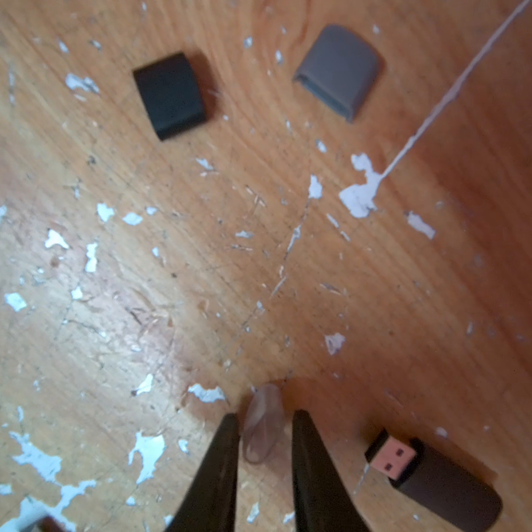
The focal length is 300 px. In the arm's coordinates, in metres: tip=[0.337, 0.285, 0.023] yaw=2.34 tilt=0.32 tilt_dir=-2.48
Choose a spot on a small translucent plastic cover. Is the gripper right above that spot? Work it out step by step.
Small translucent plastic cover: pixel (263, 433)
Where the gripper would land: (269, 427)
Offset right in the image ≈ -0.002 m
Offset up in the image ≈ -0.002 m
Image right, in the arm's axes = (cos(yaw), sin(yaw)) = (cos(2.34), sin(2.34)) = (-0.696, 0.718)
Image up, in the arm's axes = (-sin(yaw), cos(yaw)) = (-0.718, -0.696)
Move = offset right × image right + offset up × image up = -0.002 × (-0.696, 0.718) + (-0.002) × (-0.718, -0.696) = (0.003, 0.000) m
New position = tip + move = (0.337, 0.285) + (0.003, 0.000) = (0.340, 0.285) m
Length of the move = √(0.003² + 0.000²) = 0.003 m
Lined up (within 0.02 m)? 0.003 < 0.02, so yes
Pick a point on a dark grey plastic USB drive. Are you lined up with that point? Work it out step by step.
Dark grey plastic USB drive: pixel (445, 488)
Where the gripper would land: (269, 427)
Offset right in the image ≈ 0.059 m
Offset up in the image ≈ -0.021 m
Image right, in the arm's axes = (cos(yaw), sin(yaw)) = (cos(2.34), sin(2.34)) = (-0.696, 0.718)
Image up, in the arm's axes = (-sin(yaw), cos(yaw)) = (-0.718, -0.696)
Move = offset right × image right + offset up × image up = 0.059 × (-0.696, 0.718) + (-0.021) × (-0.718, -0.696) = (-0.026, 0.057) m
New position = tip + move = (0.337, 0.285) + (-0.026, 0.057) = (0.311, 0.342) m
Length of the move = √((-0.026)² + 0.057²) = 0.063 m
Lined up (within 0.02 m)? 0.063 ≥ 0.02, so no
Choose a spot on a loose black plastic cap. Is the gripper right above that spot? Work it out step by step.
Loose black plastic cap: pixel (170, 94)
Where the gripper would land: (269, 427)
Offset right in the image ≈ -0.026 m
Offset up in the image ≈ 0.092 m
Image right, in the arm's axes = (cos(yaw), sin(yaw)) = (cos(2.34), sin(2.34)) = (-0.696, 0.718)
Image up, in the arm's axes = (-sin(yaw), cos(yaw)) = (-0.718, -0.696)
Move = offset right × image right + offset up × image up = -0.026 × (-0.696, 0.718) + 0.092 × (-0.718, -0.696) = (-0.048, -0.083) m
New position = tip + move = (0.337, 0.285) + (-0.048, -0.083) = (0.289, 0.202) m
Length of the move = √((-0.048)² + (-0.083)²) = 0.096 m
Lined up (within 0.02 m)? 0.096 ≥ 0.02, so no
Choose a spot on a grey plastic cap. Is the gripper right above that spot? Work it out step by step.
Grey plastic cap: pixel (338, 69)
Where the gripper would land: (269, 427)
Offset right in the image ≈ 0.017 m
Offset up in the image ≈ 0.100 m
Image right, in the arm's axes = (cos(yaw), sin(yaw)) = (cos(2.34), sin(2.34)) = (-0.696, 0.718)
Image up, in the arm's axes = (-sin(yaw), cos(yaw)) = (-0.718, -0.696)
Move = offset right × image right + offset up × image up = 0.017 × (-0.696, 0.718) + 0.100 × (-0.718, -0.696) = (-0.084, -0.057) m
New position = tip + move = (0.337, 0.285) + (-0.084, -0.057) = (0.253, 0.228) m
Length of the move = √((-0.084)² + (-0.057)²) = 0.102 m
Lined up (within 0.02 m)? 0.102 ≥ 0.02, so no
